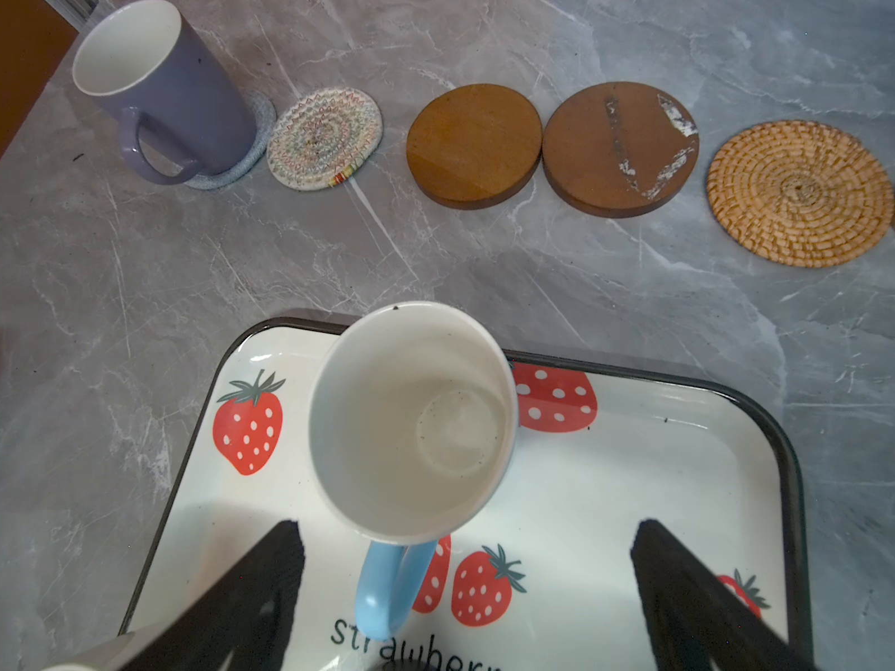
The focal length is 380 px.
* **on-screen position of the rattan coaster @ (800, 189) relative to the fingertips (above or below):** Above
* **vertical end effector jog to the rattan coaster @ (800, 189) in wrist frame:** Up by 0.050 metres
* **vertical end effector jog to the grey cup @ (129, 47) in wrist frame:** Up by 0.137 metres
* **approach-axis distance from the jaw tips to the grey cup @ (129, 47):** 0.297 metres
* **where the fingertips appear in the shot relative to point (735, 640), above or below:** Above
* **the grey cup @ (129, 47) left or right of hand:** Left
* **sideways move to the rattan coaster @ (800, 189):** Right by 0.222 metres
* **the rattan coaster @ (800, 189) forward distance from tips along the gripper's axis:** 0.198 metres
